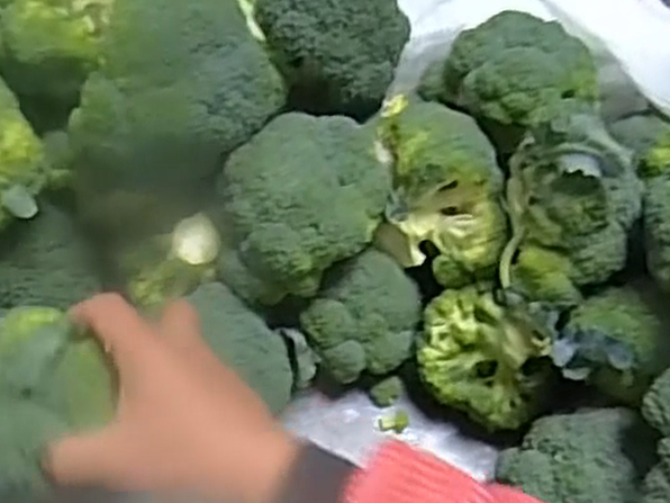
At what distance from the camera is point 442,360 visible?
629mm

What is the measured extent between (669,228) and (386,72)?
23.5 cm

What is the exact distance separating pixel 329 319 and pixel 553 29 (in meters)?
0.27

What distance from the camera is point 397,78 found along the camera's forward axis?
2.169 feet

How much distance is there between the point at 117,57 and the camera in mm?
517

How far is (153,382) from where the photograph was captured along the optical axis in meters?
0.41

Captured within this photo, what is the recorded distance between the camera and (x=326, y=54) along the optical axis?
0.62 m

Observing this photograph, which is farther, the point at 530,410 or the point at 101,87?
the point at 530,410

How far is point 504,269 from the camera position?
1.955ft

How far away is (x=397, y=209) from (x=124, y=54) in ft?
0.69

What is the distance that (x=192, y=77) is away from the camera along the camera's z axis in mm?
522

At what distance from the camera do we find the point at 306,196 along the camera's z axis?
1.858 ft

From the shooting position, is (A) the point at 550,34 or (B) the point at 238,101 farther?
(A) the point at 550,34

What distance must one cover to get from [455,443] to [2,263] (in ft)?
1.16

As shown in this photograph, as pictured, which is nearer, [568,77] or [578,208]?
[578,208]

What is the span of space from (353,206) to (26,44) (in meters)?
0.24

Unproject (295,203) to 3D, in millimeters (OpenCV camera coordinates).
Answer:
(-26, -32, 565)

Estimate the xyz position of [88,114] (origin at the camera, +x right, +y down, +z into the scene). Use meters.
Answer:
(-0.153, -0.085, 0.529)

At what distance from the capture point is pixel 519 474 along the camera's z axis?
555 millimetres

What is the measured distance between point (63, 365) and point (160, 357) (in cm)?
5.1

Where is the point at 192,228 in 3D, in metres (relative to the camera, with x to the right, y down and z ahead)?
(-0.102, -0.016, 0.612)
